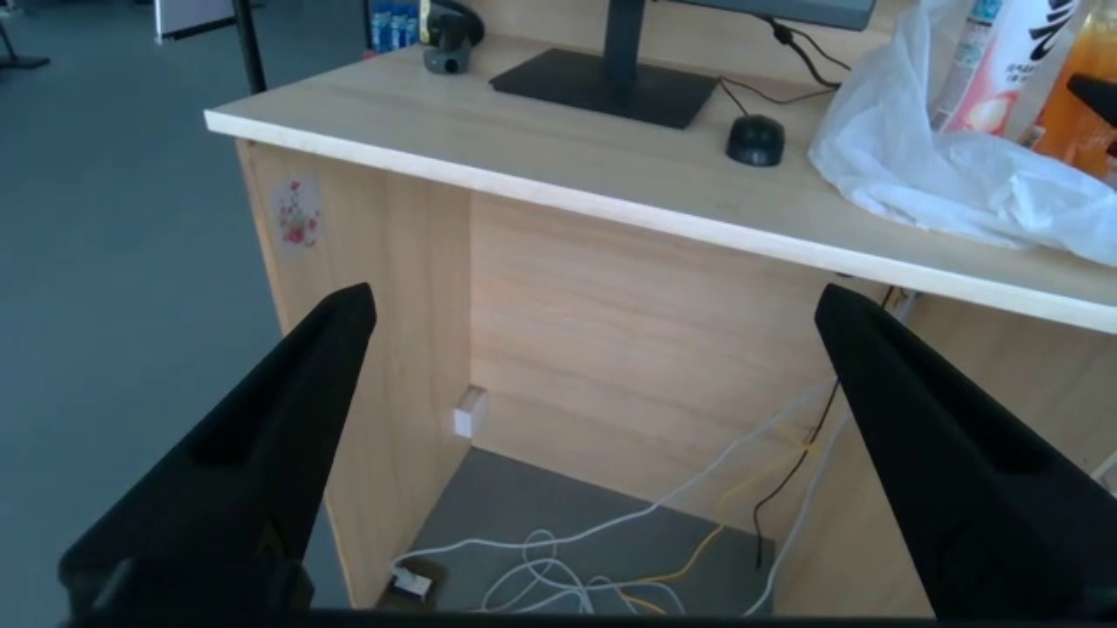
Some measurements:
Q1. Swinging the camera left or right: which one points it more at the black computer mouse?
[A] right
[B] left
A1. [A] right

Q2. If the black computer mouse were nudged toward the picture's centre line, which way would it travel, right or left?
[A] left
[B] right
A2. [A] left

